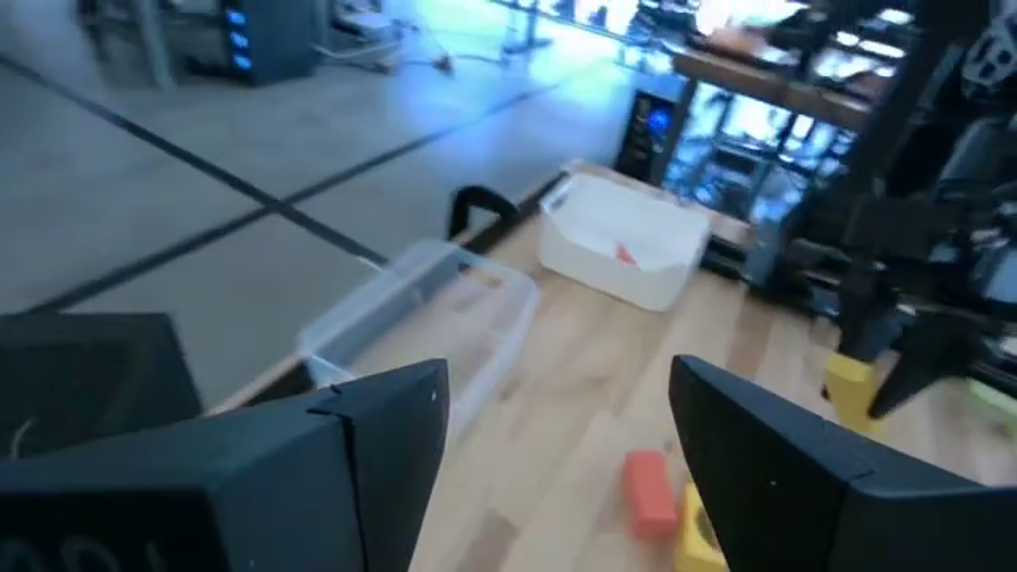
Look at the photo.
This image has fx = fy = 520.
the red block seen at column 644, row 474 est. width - 3.7 cm.
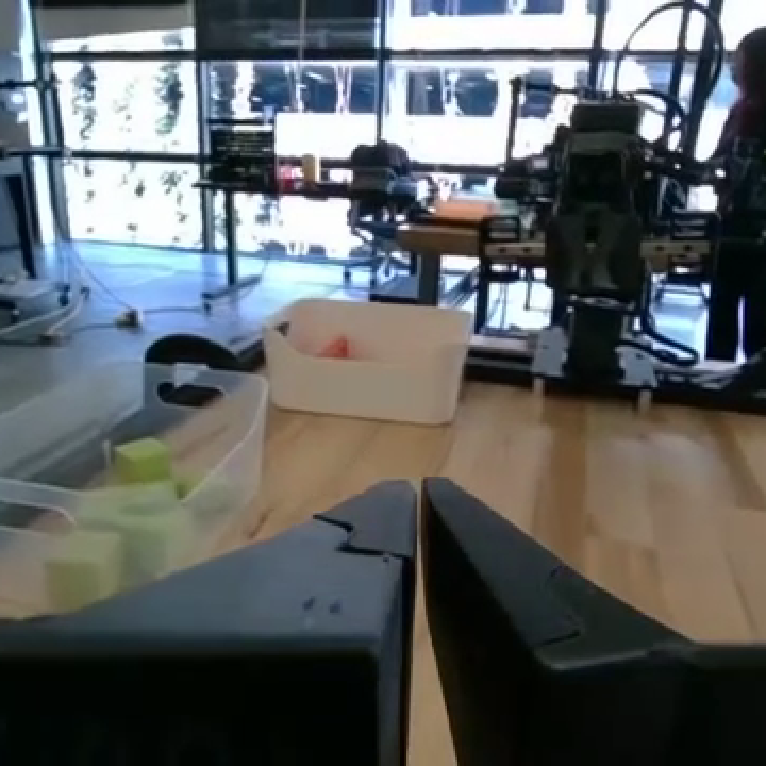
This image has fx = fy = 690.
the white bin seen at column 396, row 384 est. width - 18.3 cm.
